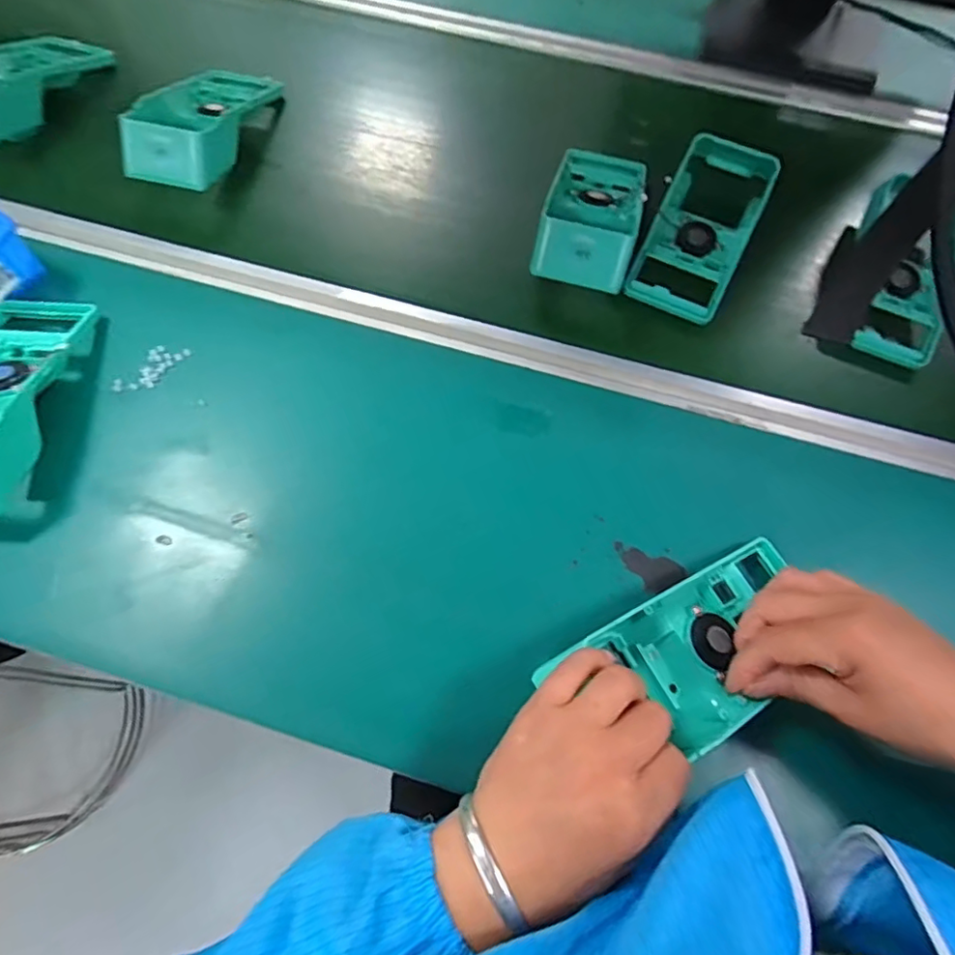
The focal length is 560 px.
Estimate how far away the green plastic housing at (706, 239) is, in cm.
50.3
